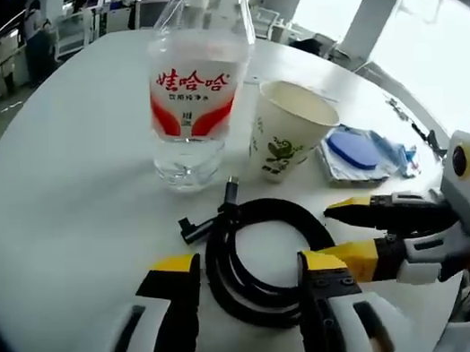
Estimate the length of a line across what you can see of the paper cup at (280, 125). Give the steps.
True span ≈ 5.8 cm
Opposite edges: (257, 103), (310, 152)
Span in the image = √((310 - 257)² + (152 - 103)²) = 72 px
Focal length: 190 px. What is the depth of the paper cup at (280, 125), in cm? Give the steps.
Distance from the camera = focal length · true span / span in the image = 190 · 5.8 / 72 = 15.3 cm
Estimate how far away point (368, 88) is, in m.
0.799
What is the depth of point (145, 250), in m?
0.117
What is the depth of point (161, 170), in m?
0.142
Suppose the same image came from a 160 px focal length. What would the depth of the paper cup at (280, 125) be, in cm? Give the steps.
Distance from the camera = focal length · true span / span in the image = 160 · 5.8 / 72 = 12.9 cm
